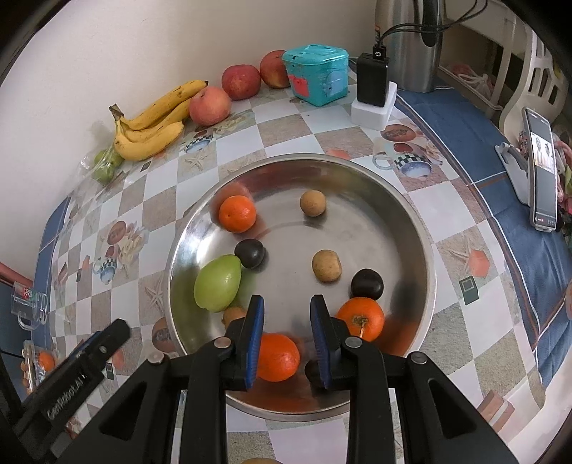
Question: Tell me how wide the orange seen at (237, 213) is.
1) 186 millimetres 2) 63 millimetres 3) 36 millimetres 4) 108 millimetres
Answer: 3)

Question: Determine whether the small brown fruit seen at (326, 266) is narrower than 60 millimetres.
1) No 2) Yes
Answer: 2)

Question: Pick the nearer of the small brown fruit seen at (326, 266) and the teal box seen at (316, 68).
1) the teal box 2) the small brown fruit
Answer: 2)

